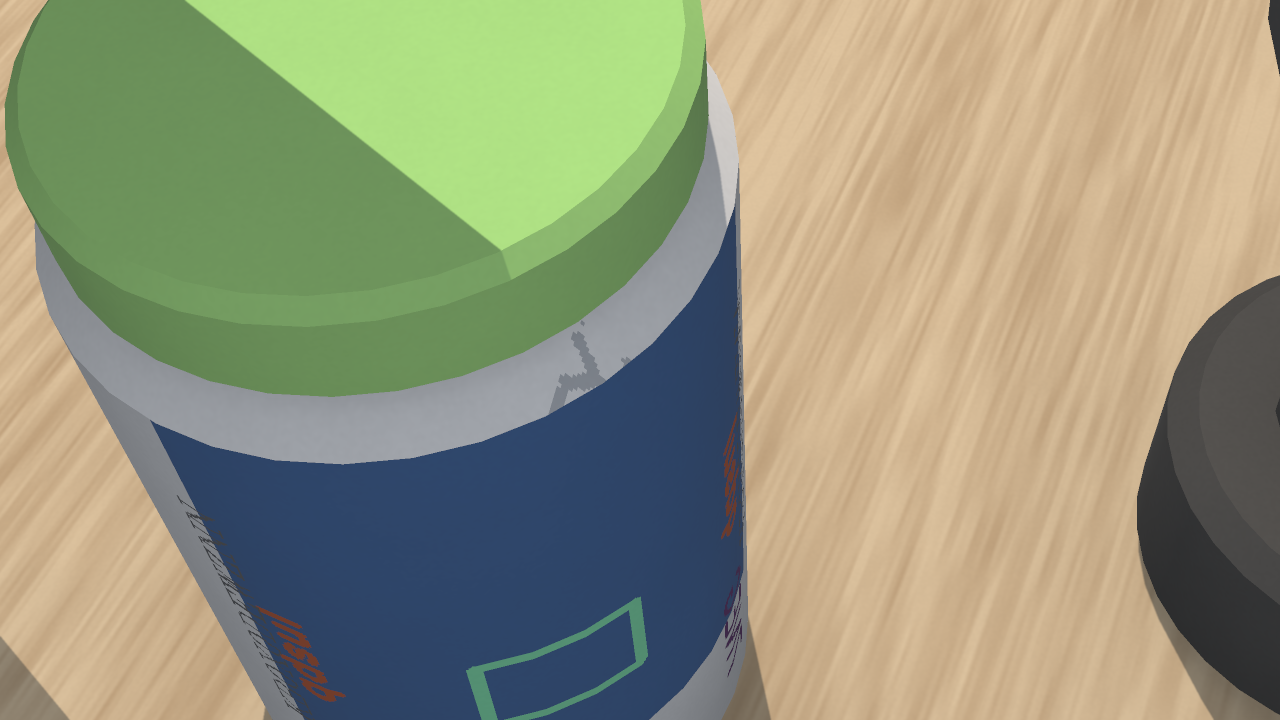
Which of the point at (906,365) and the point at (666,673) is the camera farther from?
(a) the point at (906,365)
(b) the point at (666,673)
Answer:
a
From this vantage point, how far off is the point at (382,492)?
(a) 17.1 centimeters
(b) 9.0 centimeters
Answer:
a
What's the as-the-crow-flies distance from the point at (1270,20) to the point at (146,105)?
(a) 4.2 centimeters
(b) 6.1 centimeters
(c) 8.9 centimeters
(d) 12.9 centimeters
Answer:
d
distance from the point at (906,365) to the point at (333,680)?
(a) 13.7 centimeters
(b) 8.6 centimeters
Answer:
a
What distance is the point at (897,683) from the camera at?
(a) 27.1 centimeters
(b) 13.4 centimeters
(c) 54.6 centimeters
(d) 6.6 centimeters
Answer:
a
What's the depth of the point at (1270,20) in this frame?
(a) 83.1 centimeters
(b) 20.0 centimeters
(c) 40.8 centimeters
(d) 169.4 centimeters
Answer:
b
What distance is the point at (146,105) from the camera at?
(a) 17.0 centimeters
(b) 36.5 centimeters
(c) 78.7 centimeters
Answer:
a
